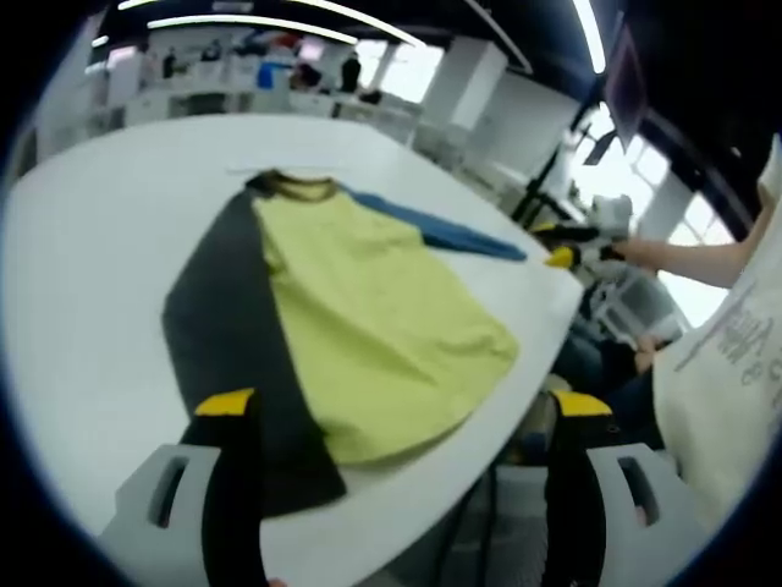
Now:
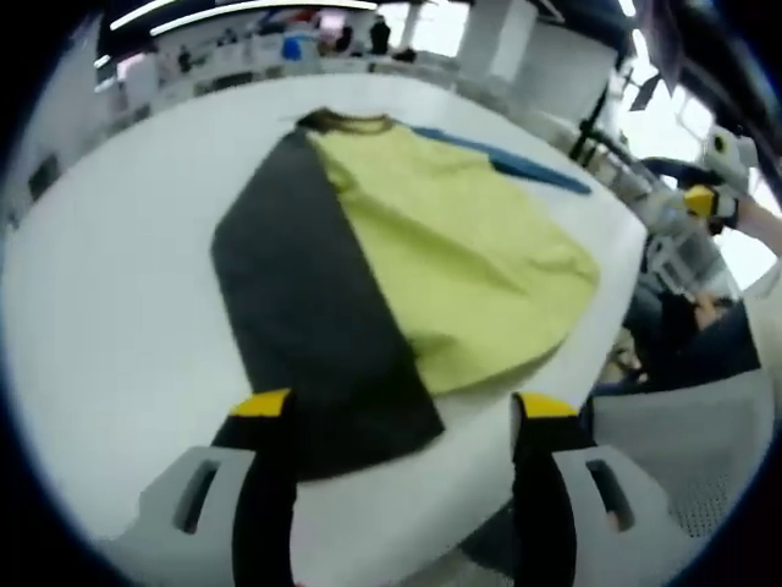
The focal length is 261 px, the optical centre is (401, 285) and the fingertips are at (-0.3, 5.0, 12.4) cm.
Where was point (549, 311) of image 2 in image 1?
[453, 393]
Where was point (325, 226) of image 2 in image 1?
[256, 310]
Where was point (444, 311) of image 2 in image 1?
[350, 399]
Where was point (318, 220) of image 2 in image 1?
[251, 303]
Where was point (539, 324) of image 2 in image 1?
[440, 407]
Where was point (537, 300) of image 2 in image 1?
[441, 383]
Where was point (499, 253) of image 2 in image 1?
[410, 339]
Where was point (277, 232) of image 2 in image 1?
[217, 311]
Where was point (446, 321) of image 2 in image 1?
[351, 409]
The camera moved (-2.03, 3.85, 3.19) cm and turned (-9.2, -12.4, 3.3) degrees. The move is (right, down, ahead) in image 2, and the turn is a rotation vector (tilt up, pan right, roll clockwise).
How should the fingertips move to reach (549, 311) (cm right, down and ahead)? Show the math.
In image 1: (453, 393)
Lens distortion: too large to triangulate
Depth ≈ 18.8 cm
Right of the camera ≈ 12.1 cm
Down from the camera ≈ 2.1 cm
From the fingertips = (right, down, depth) - fingertips = (12.1, 2.1, 18.8) - (-0.3, 5.0, 12.4) = (12.4, -2.9, 6.4) cm
If I closed now, would that point be between the fingertips? no
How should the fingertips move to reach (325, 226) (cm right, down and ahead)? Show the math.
In image 1: (256, 310)
Lens distortion: too large to triangulate
Depth ≈ 18.8 cm
Right of the camera ≈ -5.7 cm
Down from the camera ≈ -4.5 cm
From the fingertips = (right, down, depth) - fingertips = (-5.7, -4.5, 18.8) - (-0.3, 5.0, 12.4) = (-5.4, -9.5, 6.4) cm
If I closed now, would that point be between the fingertips? no
